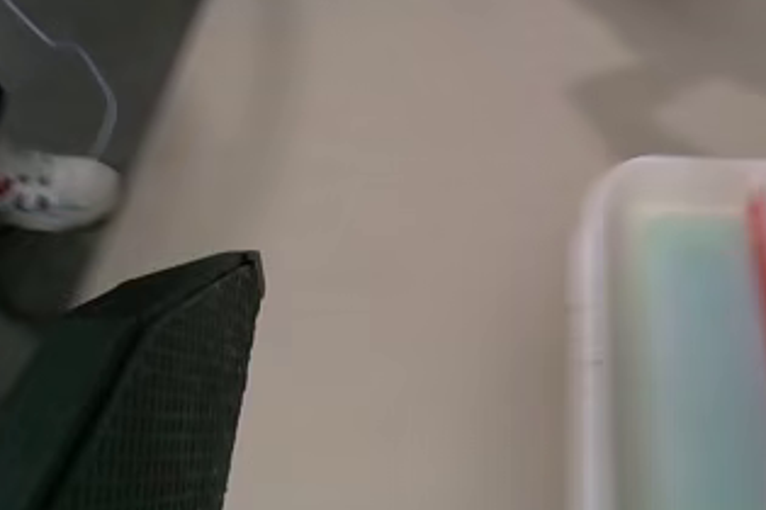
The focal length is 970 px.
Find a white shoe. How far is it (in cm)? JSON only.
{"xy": [20, 188], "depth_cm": 101.5}
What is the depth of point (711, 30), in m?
0.287
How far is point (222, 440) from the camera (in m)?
0.090
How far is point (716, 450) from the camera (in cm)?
18.7
